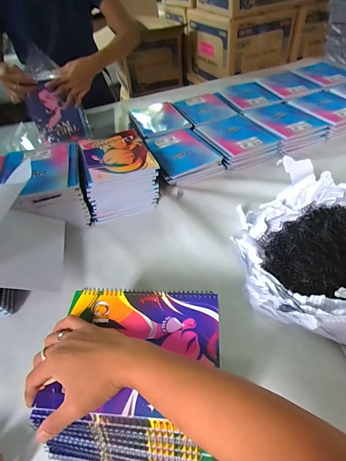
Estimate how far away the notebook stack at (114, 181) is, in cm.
71.1
